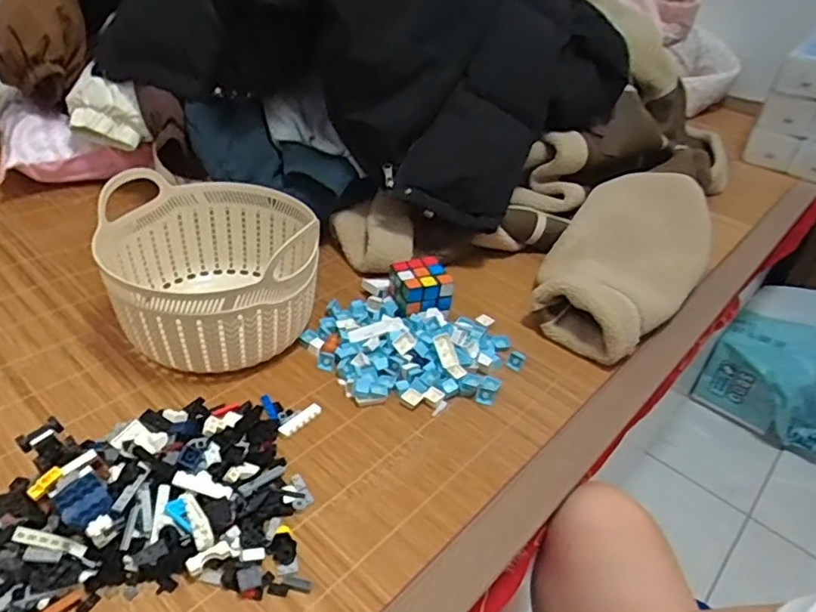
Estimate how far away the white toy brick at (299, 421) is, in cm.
58.5
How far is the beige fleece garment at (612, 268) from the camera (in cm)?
81.6
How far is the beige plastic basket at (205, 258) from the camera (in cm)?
66.2
